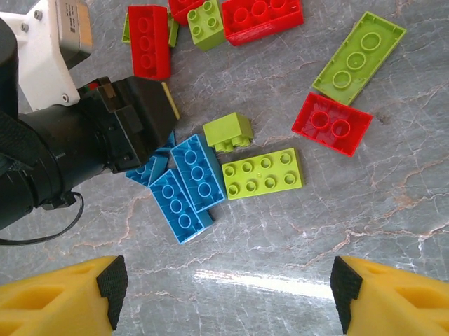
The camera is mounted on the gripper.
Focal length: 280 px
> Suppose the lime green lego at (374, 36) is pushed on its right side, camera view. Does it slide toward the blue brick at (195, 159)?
yes
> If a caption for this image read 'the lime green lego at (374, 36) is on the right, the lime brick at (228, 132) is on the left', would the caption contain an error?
no
